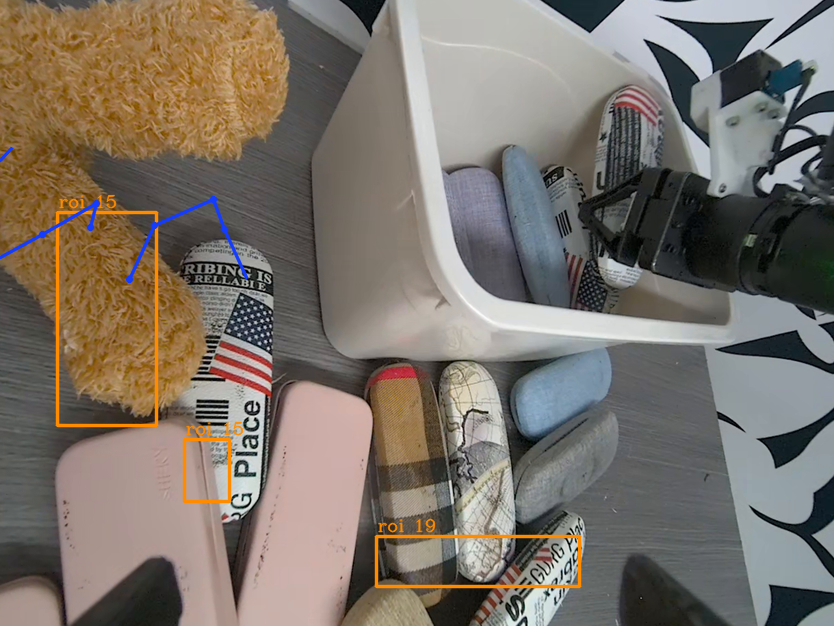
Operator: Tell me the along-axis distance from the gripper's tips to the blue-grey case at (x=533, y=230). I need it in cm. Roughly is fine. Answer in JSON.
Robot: {"result_cm": 31}
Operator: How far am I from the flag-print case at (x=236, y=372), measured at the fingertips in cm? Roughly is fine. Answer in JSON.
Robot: {"result_cm": 20}
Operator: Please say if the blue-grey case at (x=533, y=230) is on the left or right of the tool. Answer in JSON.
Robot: {"result": "right"}
